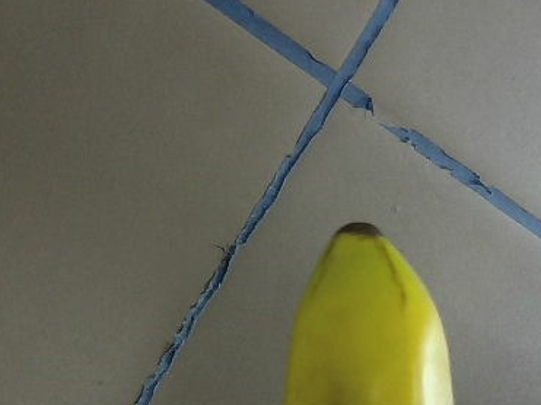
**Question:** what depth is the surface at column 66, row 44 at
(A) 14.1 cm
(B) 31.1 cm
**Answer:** (B)

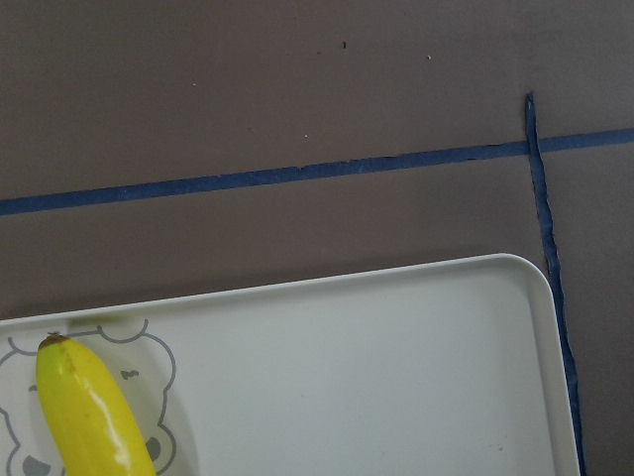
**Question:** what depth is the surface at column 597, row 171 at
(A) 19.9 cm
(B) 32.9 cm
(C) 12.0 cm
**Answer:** (B)

